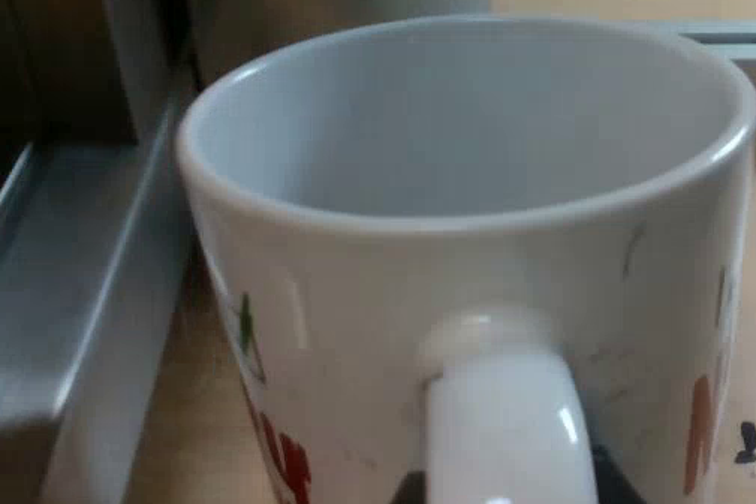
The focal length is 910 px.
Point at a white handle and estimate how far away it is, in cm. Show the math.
Pixel: (511, 501)
Edges: (428, 490), (594, 486)
Apparent span = √((594 − 428)² + (490 − 486)²) = 166 px
Physical span ≈ 1.6 cm
Distance = focal length × physical span ÷ apparent span = 910 × 1.6 ÷ 166 = 8.8 cm
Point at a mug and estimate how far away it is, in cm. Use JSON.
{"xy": [410, 202], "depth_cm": 17.4}
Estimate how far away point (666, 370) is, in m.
0.122
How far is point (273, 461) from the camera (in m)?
0.144
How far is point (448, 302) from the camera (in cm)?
10.5
